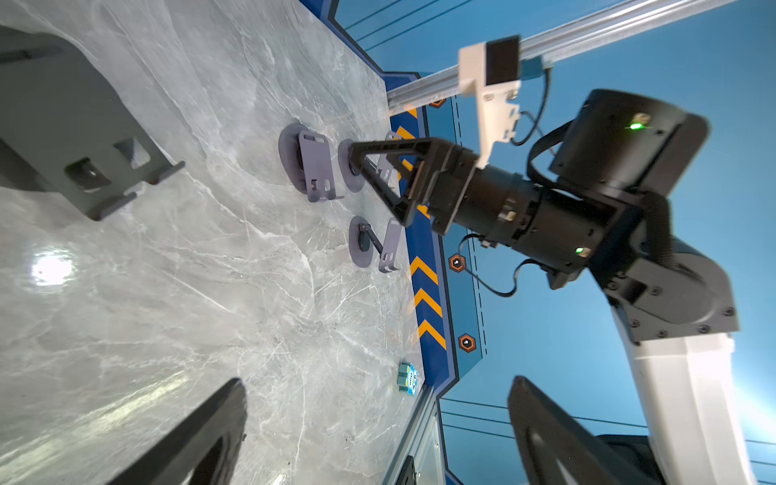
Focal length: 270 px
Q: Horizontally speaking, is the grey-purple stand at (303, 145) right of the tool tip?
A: no
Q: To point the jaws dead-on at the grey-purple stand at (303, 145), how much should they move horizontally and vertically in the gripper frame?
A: 89 mm to the left, 35 mm up
